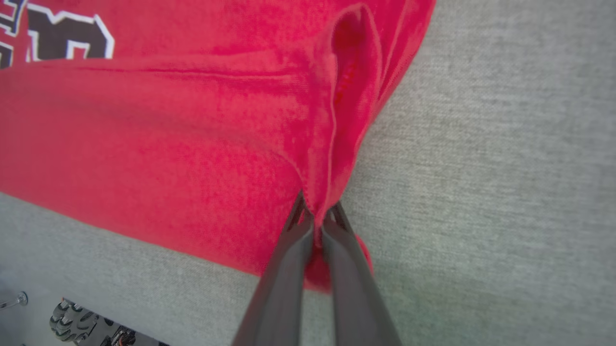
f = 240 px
I'd like the distance from the camera to point x=250, y=16.
Answer: roughly 10 cm
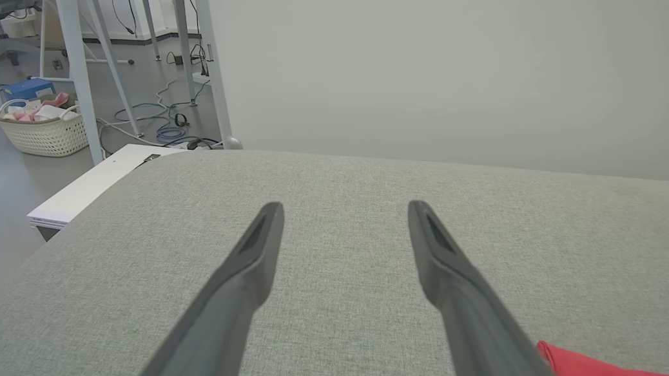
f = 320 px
I'd like the distance from the camera to point x=440, y=373.
Answer: roughly 22 cm
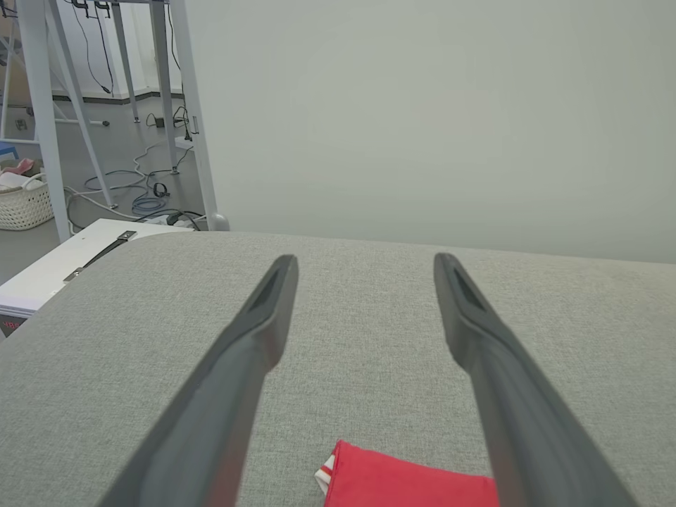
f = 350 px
I'd like the distance from the camera to point x=577, y=247.
Answer: roughly 67 cm
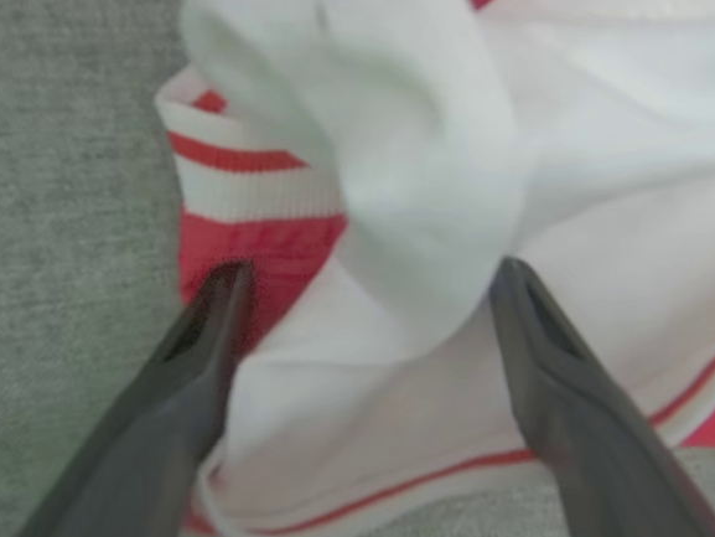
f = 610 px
I'd like the distance from the camera to point x=99, y=195.
Answer: roughly 9 cm
